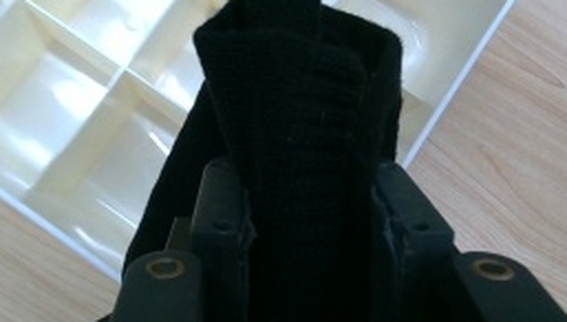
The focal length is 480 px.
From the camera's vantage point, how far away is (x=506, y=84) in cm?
27.2

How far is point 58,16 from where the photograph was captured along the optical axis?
235 mm

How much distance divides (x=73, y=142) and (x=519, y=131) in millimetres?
228

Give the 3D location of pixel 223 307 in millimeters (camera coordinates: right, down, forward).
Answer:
(-9, 23, 75)

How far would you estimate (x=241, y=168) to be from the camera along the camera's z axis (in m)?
0.088

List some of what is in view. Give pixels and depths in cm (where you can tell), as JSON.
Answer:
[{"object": "tray", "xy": [473, 29]}, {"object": "folded black cloth", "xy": [292, 117], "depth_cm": 8.3}]

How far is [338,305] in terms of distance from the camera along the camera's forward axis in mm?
87

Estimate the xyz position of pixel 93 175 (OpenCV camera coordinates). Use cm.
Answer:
(-9.6, 0.7, 23.7)

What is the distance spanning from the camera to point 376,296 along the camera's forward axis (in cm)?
8.3

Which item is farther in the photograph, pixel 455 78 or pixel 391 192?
pixel 455 78

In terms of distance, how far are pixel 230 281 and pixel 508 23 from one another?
0.863 ft

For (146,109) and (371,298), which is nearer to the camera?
(371,298)

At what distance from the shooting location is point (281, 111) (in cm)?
8.3

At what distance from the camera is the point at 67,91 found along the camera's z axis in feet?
0.793

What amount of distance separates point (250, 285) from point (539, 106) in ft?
0.805

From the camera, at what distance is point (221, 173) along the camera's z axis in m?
0.092

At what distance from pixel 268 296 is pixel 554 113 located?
24.8 cm

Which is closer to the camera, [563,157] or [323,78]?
[323,78]
